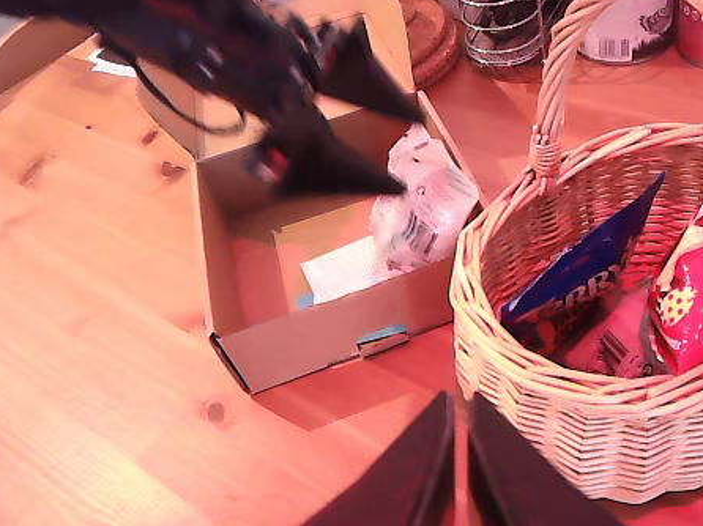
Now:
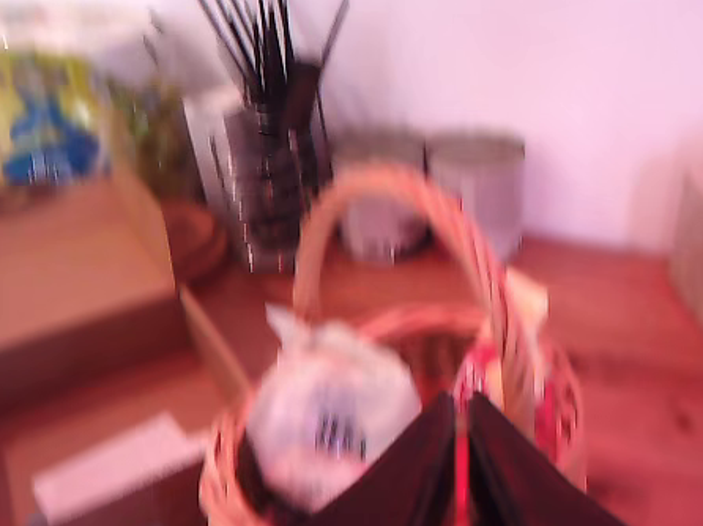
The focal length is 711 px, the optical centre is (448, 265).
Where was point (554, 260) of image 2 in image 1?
out of view
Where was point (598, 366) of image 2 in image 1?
out of view
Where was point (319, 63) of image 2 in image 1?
out of view
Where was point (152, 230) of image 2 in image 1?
[389, 26]
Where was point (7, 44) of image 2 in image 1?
out of view
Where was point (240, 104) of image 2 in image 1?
out of view
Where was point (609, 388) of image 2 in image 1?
out of view
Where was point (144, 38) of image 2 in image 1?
out of view
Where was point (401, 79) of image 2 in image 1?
out of view
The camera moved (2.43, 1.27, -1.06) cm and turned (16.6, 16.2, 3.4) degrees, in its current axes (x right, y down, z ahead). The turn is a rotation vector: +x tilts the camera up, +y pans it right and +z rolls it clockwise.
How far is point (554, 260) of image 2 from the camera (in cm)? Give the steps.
In image 1: out of view, so can't triangulate
Depth by eye: about 74.7 cm
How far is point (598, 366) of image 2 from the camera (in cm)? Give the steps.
In image 1: out of view, so can't triangulate
Depth by eye: about 59.5 cm
